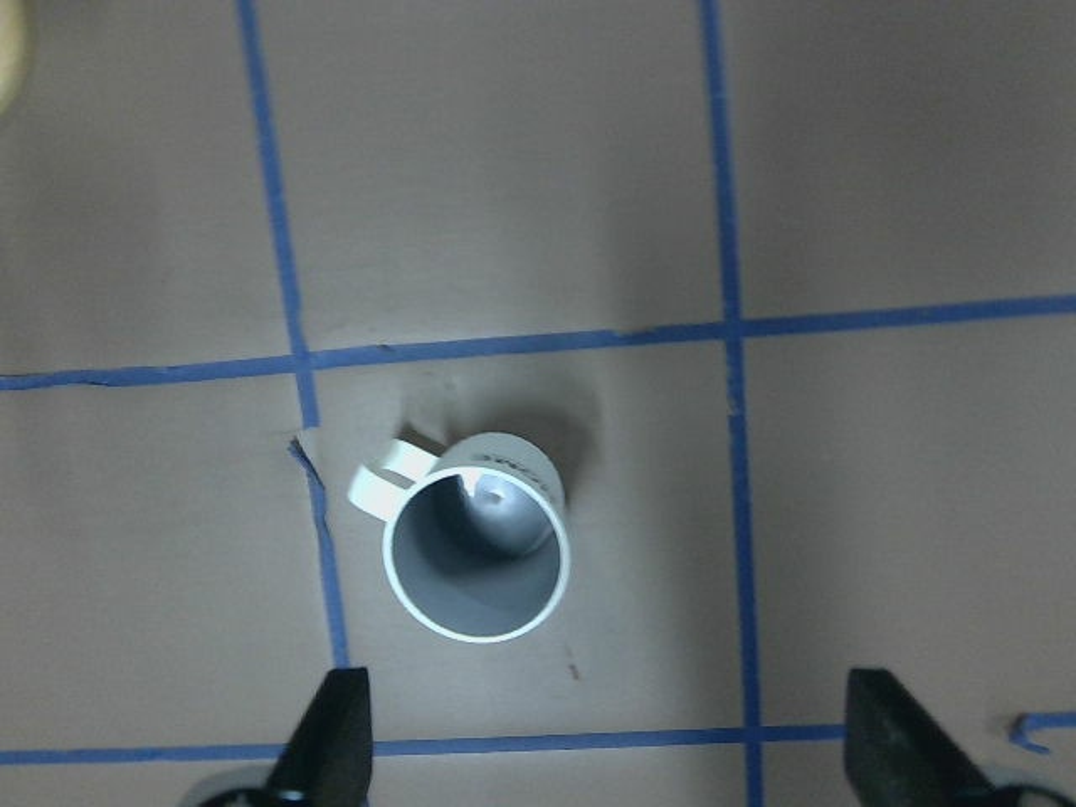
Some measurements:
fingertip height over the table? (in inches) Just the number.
10.8
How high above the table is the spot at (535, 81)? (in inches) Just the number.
0.0
